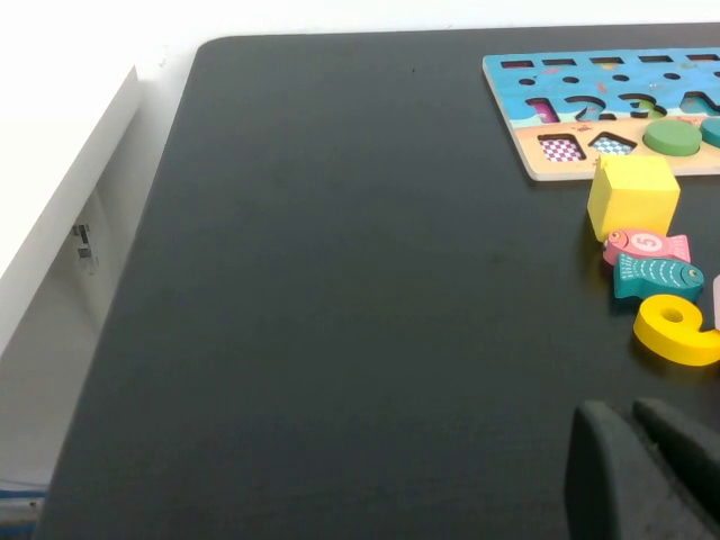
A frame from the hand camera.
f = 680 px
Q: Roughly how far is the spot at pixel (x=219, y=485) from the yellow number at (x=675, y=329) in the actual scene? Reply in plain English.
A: That's roughly 22.0 centimetres.
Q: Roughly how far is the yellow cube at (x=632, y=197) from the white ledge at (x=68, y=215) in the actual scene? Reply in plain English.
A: That's roughly 35.3 centimetres.
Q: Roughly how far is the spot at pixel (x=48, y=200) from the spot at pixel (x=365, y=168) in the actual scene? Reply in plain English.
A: That's roughly 20.3 centimetres.
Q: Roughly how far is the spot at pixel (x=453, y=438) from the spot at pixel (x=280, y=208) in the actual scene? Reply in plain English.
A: That's roughly 19.7 centimetres.
